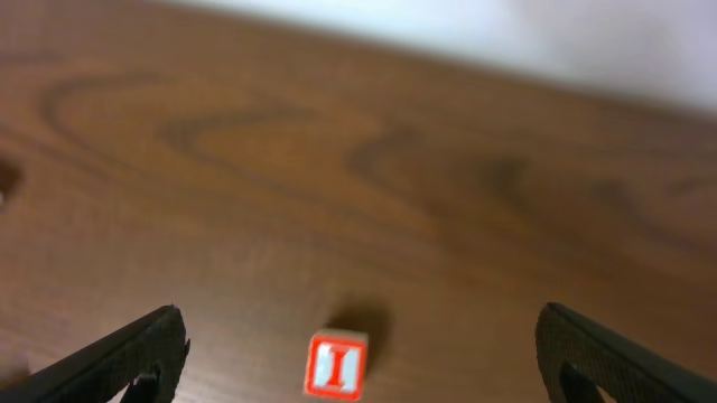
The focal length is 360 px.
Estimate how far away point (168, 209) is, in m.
0.247
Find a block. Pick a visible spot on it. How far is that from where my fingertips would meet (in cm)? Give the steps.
Where the fingertips would meet: at (354, 333), depth: about 9.5 cm
Block: at (340, 346), depth: about 19.5 cm
Ahead = object depth - fingertip depth = 19.5 - 9.5 = 10.0 cm
Right of the fingertips: about -0.8 cm
Down from the fingertips: about 4.4 cm
Distance = sqrt(ahead^2 + right^2 + down^2) = sqrt(10.0^2 + (-0.8)^2 + 4.4^2) = 11.0 cm
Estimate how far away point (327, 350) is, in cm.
19.4
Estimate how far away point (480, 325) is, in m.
0.223
